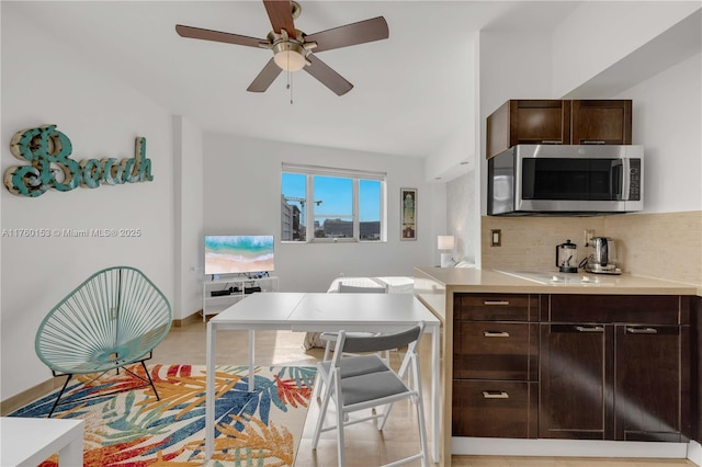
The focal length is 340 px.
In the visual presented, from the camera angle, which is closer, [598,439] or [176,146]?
[598,439]

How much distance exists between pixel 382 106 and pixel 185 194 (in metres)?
2.73

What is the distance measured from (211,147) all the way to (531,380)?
482cm

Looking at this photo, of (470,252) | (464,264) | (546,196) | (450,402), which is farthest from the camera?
(470,252)

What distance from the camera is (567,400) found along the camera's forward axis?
1775mm

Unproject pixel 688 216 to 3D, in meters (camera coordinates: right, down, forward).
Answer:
(1.85, -0.09, 1.87)

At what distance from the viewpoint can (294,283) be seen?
5.49m

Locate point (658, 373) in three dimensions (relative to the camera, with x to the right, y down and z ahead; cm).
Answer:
(158, 72, 174)

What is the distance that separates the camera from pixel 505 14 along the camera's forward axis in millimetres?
2271

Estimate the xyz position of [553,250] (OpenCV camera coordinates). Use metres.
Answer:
(1.45, 0.12, 2.43)

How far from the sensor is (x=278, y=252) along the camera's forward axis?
17.7 feet

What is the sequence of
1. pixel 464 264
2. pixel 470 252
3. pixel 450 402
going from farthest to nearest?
pixel 470 252, pixel 464 264, pixel 450 402

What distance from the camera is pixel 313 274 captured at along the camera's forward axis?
5613mm

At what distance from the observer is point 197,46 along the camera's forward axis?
268cm

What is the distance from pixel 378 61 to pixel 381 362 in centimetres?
238

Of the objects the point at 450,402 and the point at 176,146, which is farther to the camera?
the point at 176,146

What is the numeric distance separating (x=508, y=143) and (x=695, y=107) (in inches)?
36.9

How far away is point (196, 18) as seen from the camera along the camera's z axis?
2.34 m

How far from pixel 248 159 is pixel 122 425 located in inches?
151

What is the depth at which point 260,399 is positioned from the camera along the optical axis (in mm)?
2455

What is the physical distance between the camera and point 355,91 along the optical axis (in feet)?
11.4

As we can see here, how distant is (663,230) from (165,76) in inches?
161
